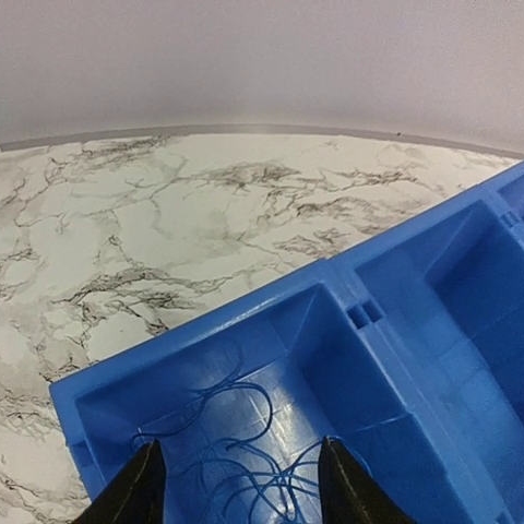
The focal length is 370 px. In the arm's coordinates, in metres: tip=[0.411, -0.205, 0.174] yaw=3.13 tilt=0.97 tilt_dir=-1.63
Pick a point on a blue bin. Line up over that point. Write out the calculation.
Blue bin: pixel (424, 346)
Where the gripper would land: (231, 465)
Gap right in the picture: about 0.163 m
Gap up in the picture: about 0.083 m
Picture right, in the arm's axes = (cos(yaw), sin(yaw)) = (cos(3.13), sin(3.13)) = (-1.000, 0.012)
Picture up, in the arm's axes = (-sin(yaw), cos(yaw)) = (-0.012, -1.000)
Move = gap right * picture right + gap up * picture up = 0.163 * (-1.000, 0.012) + 0.083 * (-0.012, -1.000) = (-0.164, -0.081) m
New position = tip + move = (0.411, -0.205) + (-0.164, -0.081) = (0.247, -0.286) m
Distance to move = sqrt((-0.164)^2 + (-0.081)^2) = 0.183 m
Lined up to begin with (within 0.02 m)? 0.183 >= 0.02, so no
